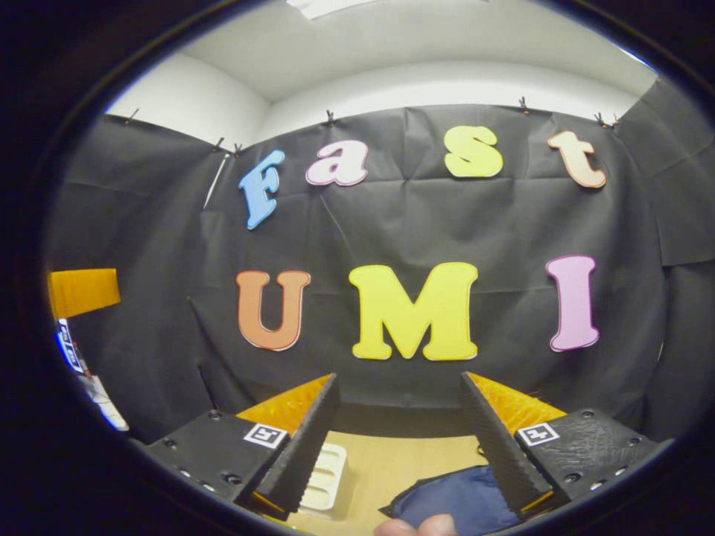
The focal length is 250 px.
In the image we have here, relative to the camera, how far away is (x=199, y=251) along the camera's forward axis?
1057 millimetres

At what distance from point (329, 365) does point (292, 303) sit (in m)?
0.276

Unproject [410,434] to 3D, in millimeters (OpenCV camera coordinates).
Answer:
(143, 586, 585)

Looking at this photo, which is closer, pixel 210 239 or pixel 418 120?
pixel 418 120

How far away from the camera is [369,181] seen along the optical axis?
33.78 inches

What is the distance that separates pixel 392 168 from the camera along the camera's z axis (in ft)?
2.754

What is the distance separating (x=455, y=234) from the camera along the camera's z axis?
27.42 inches

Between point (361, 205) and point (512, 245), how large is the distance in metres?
0.518

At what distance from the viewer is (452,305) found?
646 millimetres

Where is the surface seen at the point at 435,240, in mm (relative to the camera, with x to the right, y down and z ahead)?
(233, -101, 714)

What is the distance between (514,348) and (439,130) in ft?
3.044

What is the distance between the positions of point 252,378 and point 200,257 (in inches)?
27.48

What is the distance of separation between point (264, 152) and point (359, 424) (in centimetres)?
146.0

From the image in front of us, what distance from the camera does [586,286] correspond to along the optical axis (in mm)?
490

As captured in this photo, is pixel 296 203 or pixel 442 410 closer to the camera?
pixel 442 410

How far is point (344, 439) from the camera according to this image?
2.178 feet

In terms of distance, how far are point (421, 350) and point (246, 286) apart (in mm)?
730

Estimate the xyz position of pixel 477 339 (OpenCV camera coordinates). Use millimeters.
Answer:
(332, 221, 596)

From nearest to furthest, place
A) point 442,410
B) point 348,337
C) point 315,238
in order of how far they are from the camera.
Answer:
point 442,410 → point 348,337 → point 315,238

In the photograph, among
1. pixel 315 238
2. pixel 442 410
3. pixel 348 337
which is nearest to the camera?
pixel 442 410

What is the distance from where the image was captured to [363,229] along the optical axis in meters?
0.809

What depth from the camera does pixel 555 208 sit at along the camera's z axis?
22.78 inches
